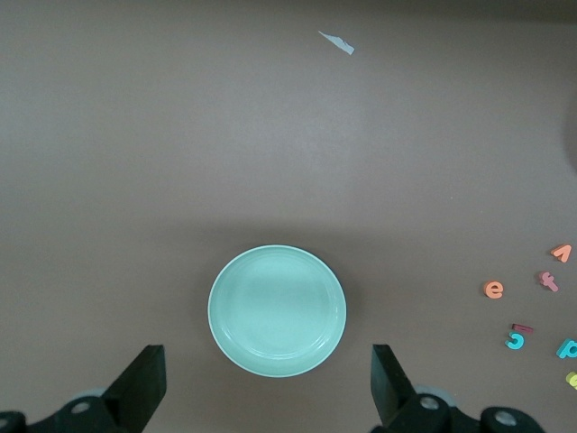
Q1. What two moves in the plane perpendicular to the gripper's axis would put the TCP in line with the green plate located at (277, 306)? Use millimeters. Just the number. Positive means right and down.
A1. -11, 96

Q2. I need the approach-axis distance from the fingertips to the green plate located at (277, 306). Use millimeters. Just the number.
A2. 347

